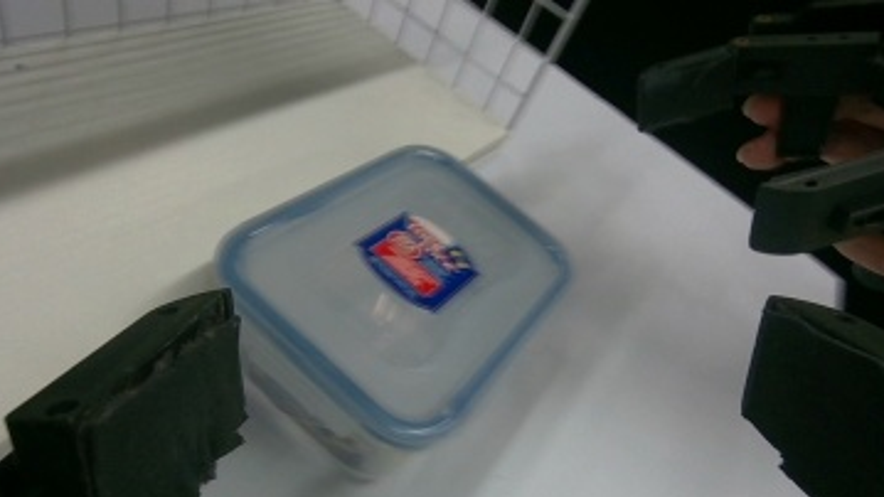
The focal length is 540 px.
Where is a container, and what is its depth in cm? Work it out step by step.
Location: (395, 276)
Endpoints: (274, 210), (485, 383)
Span in the image = √((485 − 274)² + (383 − 210)²) = 273 px
Real span ≈ 8.9 cm
Distance = focal length × real span ÷ span in the image = 540 × 8.9 ÷ 273 = 17.6 cm
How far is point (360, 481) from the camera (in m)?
0.18
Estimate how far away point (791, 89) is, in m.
0.20
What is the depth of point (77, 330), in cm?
16.4
